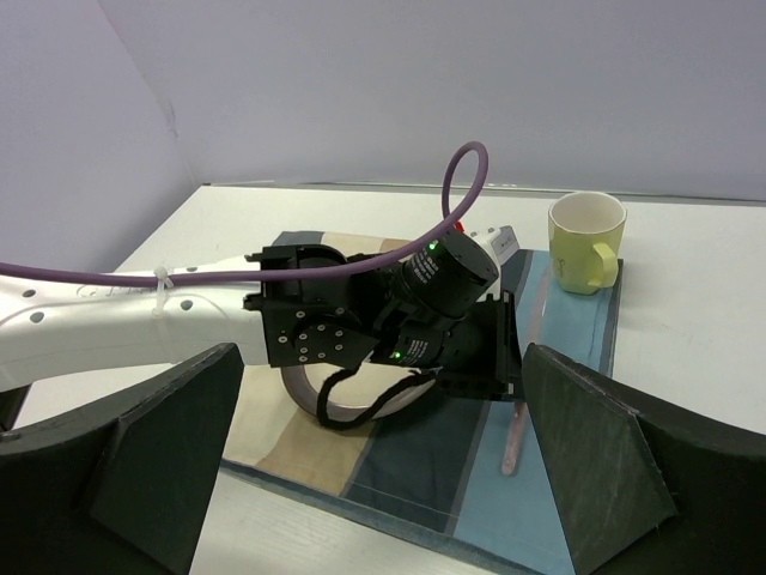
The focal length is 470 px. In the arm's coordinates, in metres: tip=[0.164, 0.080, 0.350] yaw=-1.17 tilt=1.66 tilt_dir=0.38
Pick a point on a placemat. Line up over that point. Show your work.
Placemat: at (415, 473)
Going straight down, the gripper lands: below the image
Gap right in the image: about -0.046 m
Gap up in the image: about 0.119 m
Image right, in the arm's axes = (cos(yaw), sin(yaw)) = (cos(-1.17), sin(-1.17)) = (0.390, -0.921)
Image up, in the arm's axes = (-sin(yaw), cos(yaw)) = (0.921, 0.390)
Move = gap right * image right + gap up * image up = -0.046 * (0.390, -0.921) + 0.119 * (0.921, 0.390) = (0.092, 0.089) m
New position = tip + move = (0.164, 0.080) + (0.092, 0.089) = (0.256, 0.169) m
Length of the move = sqrt(0.092^2 + 0.089^2) = 0.128 m
Already lined up (within 0.02 m)? 0.128 >= 0.02, so no
